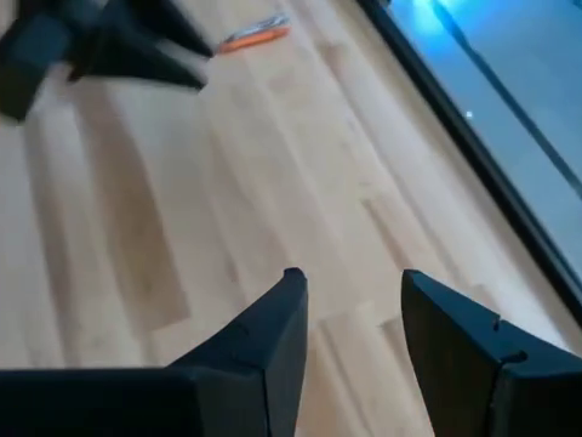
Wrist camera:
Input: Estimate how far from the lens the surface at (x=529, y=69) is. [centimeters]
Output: 196.2cm
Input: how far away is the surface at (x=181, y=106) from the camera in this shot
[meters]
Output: 0.398m
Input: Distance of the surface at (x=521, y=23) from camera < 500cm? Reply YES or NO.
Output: YES
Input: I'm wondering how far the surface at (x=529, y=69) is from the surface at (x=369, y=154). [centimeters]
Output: 208.1cm
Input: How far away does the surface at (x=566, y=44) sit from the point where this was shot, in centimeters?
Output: 213.8cm
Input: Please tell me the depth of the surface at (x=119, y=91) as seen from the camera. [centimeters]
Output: 39.5cm
